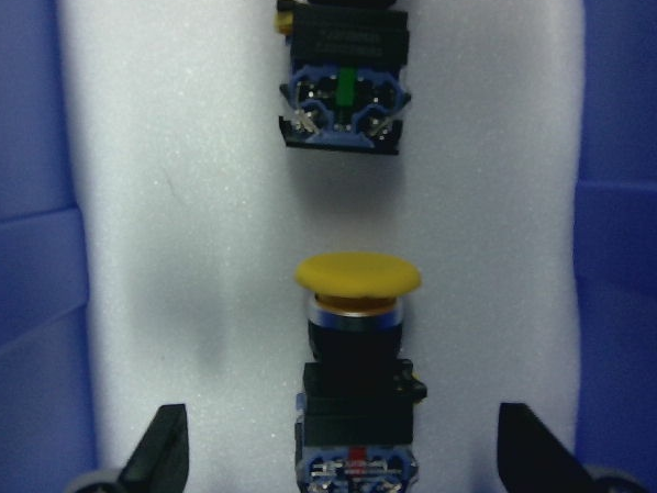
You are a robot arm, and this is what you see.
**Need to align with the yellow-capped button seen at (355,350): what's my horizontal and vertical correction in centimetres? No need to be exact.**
right by 0 cm; up by 2 cm

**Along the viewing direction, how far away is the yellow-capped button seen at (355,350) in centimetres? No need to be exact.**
15 cm

